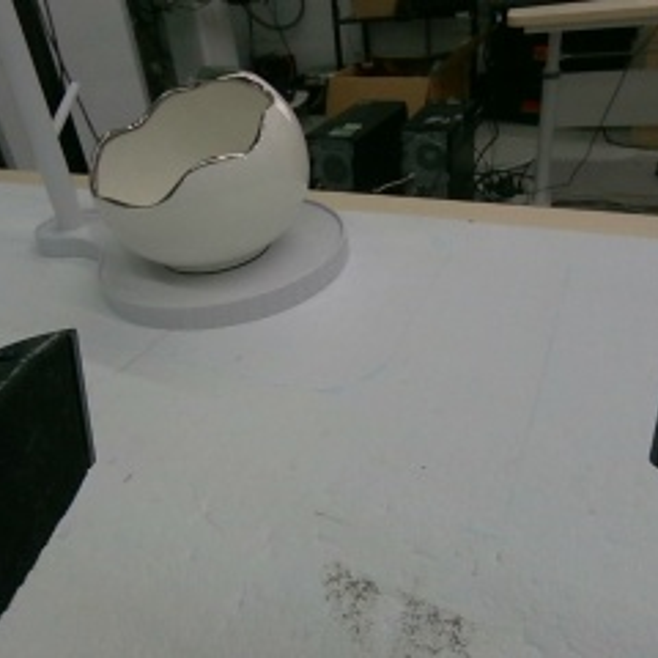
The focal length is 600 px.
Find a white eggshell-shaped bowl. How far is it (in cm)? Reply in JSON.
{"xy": [198, 174], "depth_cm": 30.7}
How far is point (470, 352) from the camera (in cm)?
29.5
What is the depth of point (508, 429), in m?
0.25
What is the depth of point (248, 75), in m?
0.35
